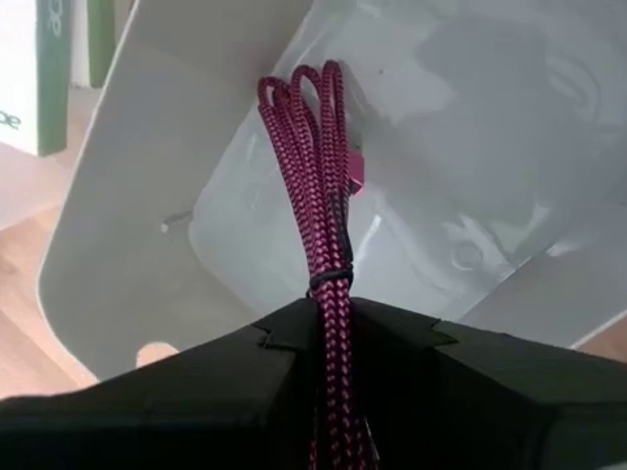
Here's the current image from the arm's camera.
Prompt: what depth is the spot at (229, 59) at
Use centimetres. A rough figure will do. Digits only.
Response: 15

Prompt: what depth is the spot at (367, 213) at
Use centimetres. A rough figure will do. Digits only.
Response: 18

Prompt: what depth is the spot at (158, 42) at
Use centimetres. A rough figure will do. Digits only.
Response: 11

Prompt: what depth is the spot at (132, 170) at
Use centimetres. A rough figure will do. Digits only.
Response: 14

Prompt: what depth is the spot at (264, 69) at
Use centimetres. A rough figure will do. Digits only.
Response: 17

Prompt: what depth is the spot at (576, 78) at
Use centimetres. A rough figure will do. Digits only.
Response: 14

